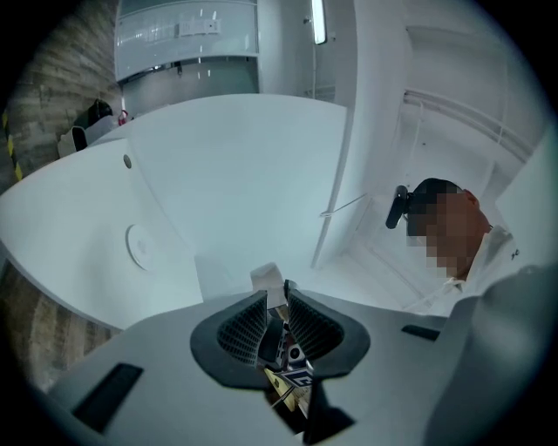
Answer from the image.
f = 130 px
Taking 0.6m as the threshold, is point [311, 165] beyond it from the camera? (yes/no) Yes.
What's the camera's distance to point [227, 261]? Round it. 1.1m.
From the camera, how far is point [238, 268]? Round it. Estimated at 1.2m.
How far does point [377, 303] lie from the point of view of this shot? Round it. I'd say 1.9m.
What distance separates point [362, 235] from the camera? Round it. 2.3m, roughly.
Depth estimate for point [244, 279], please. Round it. Estimated at 1.4m.
